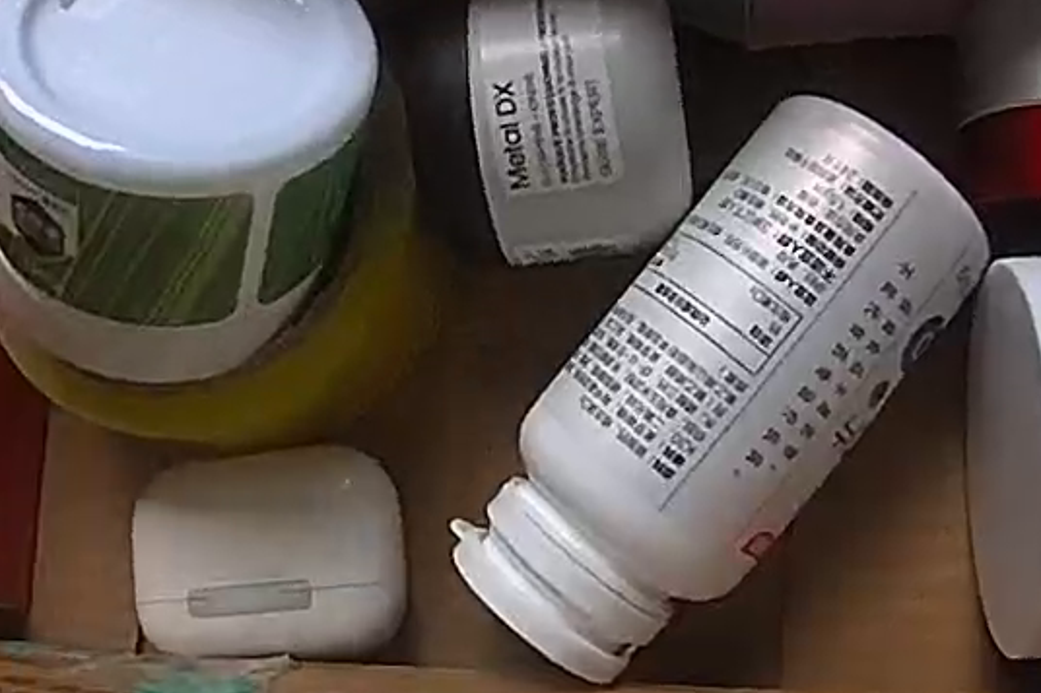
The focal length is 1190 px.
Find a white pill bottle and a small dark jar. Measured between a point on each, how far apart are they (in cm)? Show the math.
White pill bottle: at (735, 363), depth ≈ 18.9 cm
Small dark jar: at (566, 136), depth ≈ 20.0 cm
Offset in the image plane ≈ 4.7 cm
Depth offset = 20.0 − 18.9 = 1.1 cm
Distance = √(offset in the image plane² + depth offset²) = √(4.7² + 1.1²) = 4.8 cm
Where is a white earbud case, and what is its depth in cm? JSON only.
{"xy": [267, 552], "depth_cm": 23.0}
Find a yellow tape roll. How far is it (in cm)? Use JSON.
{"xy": [383, 305], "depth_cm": 22.1}
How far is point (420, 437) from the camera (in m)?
0.24
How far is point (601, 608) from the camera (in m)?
0.20
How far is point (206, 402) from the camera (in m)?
0.21
